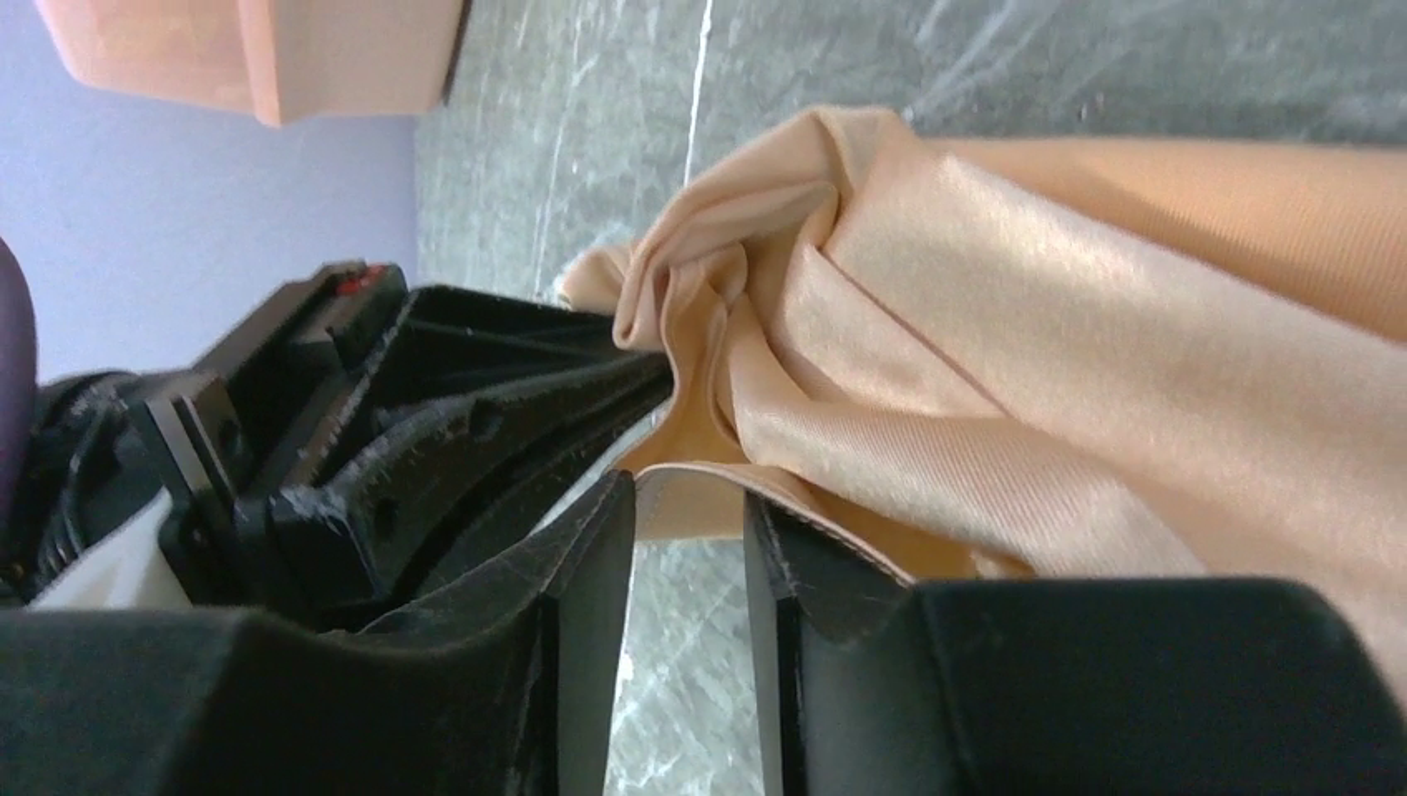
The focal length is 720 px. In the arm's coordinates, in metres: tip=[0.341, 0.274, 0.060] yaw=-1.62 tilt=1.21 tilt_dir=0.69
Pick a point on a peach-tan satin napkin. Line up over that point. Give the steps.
Peach-tan satin napkin: pixel (1037, 352)
Where the gripper would land: (688, 484)
Error right in the image: about 0.058 m
Error up in the image: about 0.030 m
Image right, in the arm's axes = (cos(yaw), sin(yaw)) = (cos(-1.62), sin(-1.62)) = (-0.049, -0.999)
Image up, in the arm's axes = (-sin(yaw), cos(yaw)) = (0.999, -0.049)
Move = error right * image right + error up * image up = 0.058 * (-0.049, -0.999) + 0.030 * (0.999, -0.049) = (0.027, -0.059) m
New position = tip + move = (0.341, 0.274) + (0.027, -0.059) = (0.368, 0.215) m
Distance to move = sqrt(0.027^2 + (-0.059)^2) = 0.065 m
Lined up before moving (within 0.02 m)? 0.065 >= 0.02, so no
